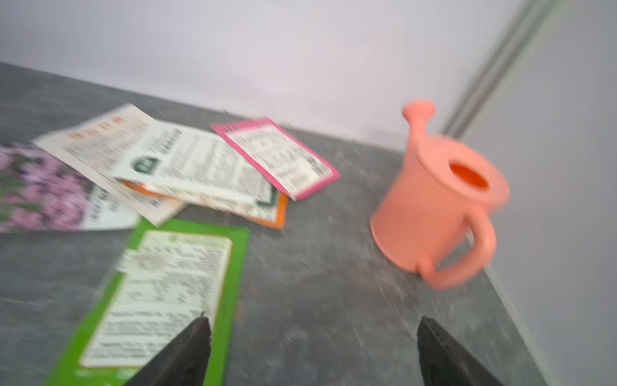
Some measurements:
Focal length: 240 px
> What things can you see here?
Several printed packets, a pink watering can, dark gripper tips, a grey surface and pale walls
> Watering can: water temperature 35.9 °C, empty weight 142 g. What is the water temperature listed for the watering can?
35.9 °C
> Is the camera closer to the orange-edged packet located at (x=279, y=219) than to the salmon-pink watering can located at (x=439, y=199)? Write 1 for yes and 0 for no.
0
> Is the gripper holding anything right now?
No, it looks empty
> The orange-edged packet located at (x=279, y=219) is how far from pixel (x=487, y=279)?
27.3 centimetres.
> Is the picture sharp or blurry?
It's fairly blurry, so the print can't be read.
